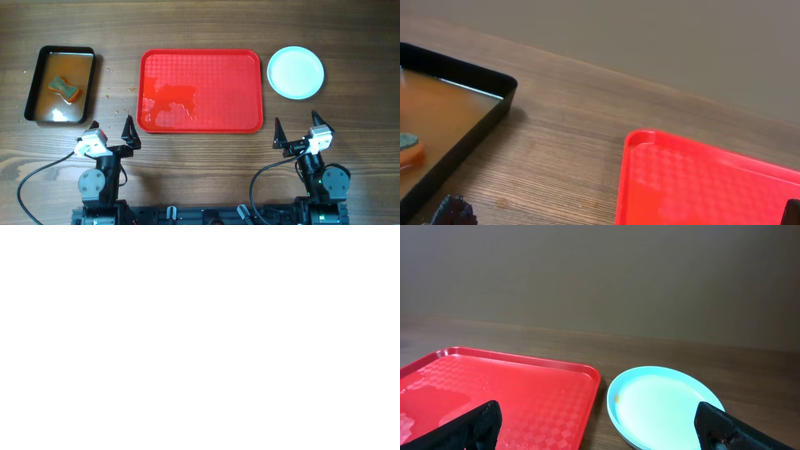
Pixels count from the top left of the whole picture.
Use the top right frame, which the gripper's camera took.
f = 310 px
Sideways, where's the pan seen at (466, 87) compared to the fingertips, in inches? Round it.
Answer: Left by 8 in
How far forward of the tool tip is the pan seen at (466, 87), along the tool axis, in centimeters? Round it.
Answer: ~31 cm
